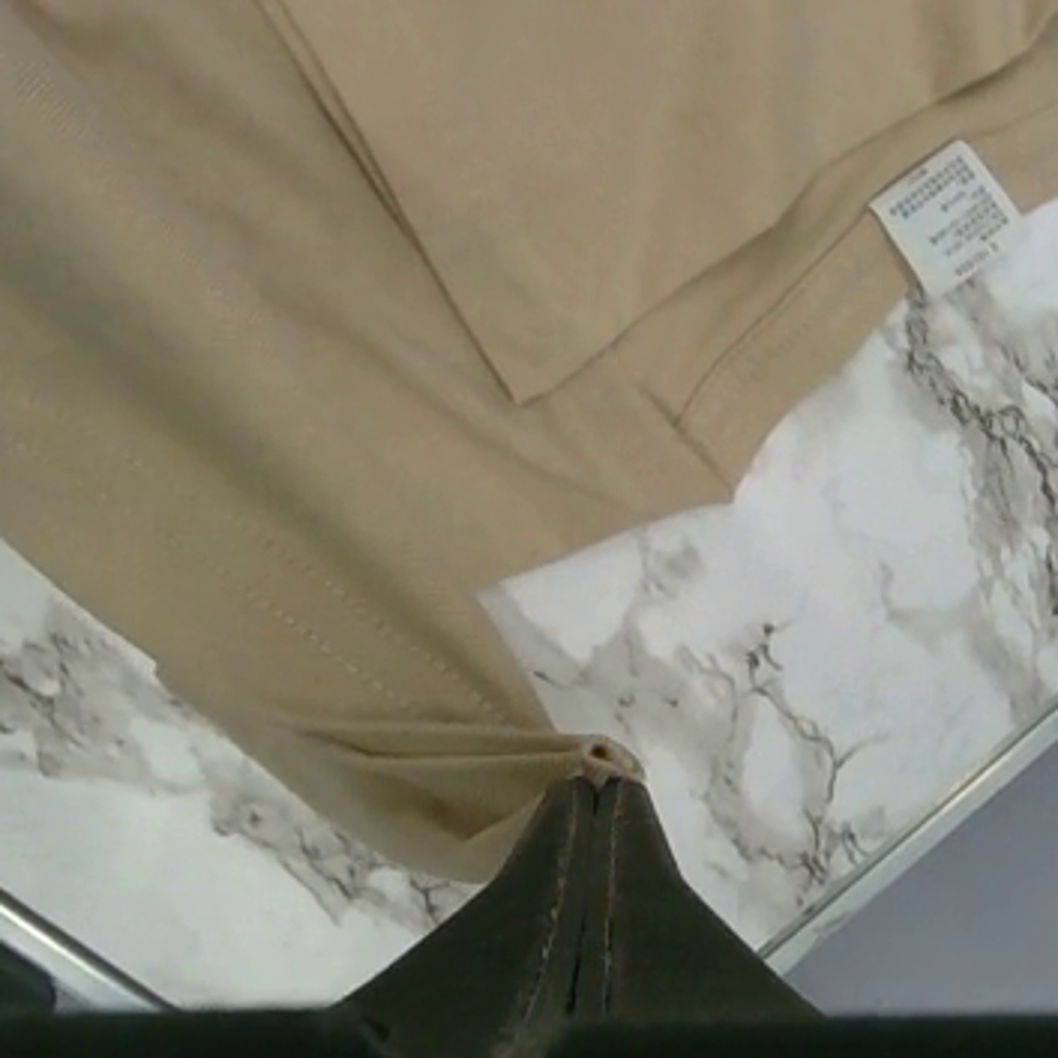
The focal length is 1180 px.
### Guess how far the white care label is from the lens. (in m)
0.301 m

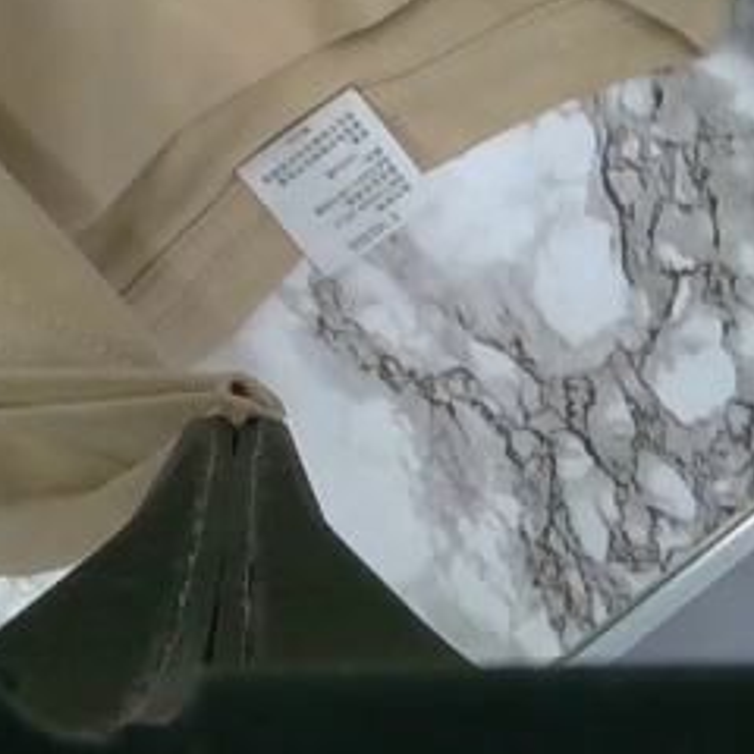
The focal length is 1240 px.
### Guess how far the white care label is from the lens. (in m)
0.264 m

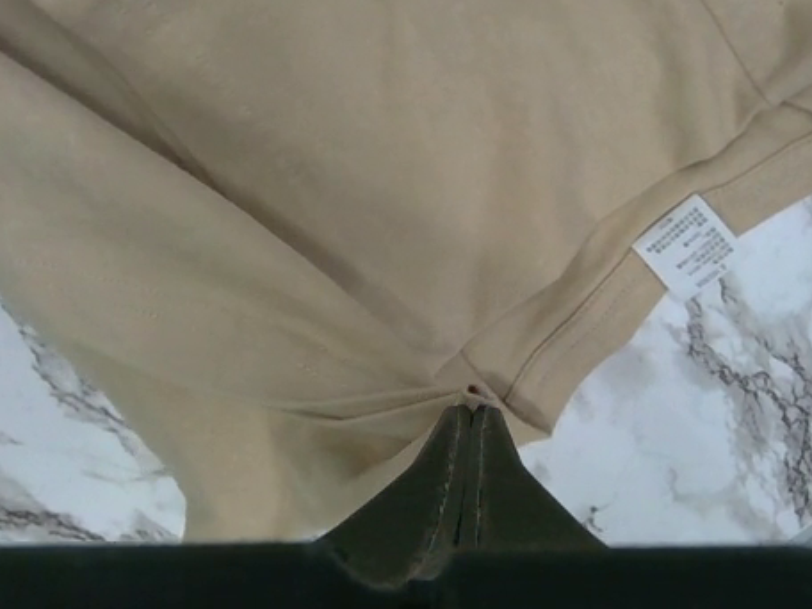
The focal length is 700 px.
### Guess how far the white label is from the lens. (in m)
0.257 m

